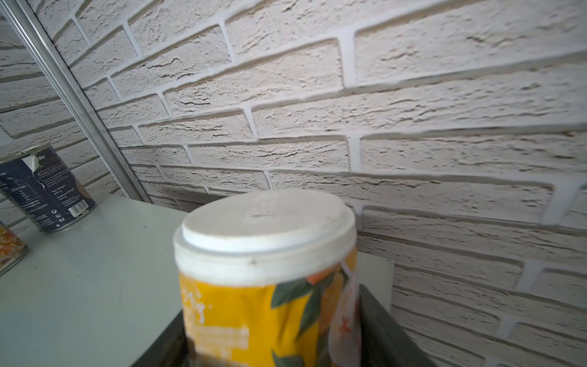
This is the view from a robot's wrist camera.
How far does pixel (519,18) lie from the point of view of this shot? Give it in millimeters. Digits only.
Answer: 138
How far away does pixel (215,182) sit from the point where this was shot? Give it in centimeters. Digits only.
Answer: 41.8
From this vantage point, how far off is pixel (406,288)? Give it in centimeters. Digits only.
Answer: 31.4
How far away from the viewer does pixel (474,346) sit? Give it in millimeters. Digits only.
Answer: 303
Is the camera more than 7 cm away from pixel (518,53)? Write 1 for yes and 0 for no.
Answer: 1
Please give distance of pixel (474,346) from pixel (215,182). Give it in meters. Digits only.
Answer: 0.486
